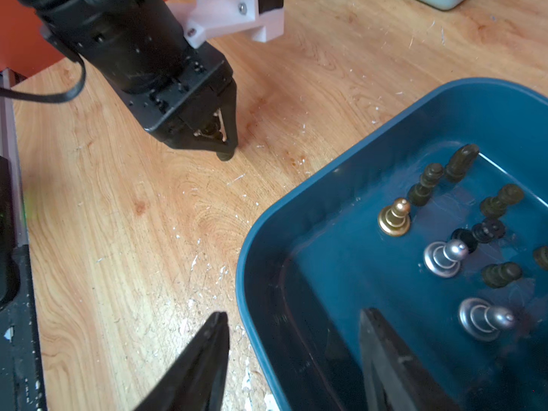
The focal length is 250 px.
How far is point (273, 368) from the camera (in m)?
0.131
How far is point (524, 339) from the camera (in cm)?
17.2
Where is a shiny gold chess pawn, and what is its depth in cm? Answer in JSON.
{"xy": [393, 219], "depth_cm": 20.8}
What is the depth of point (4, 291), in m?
0.242
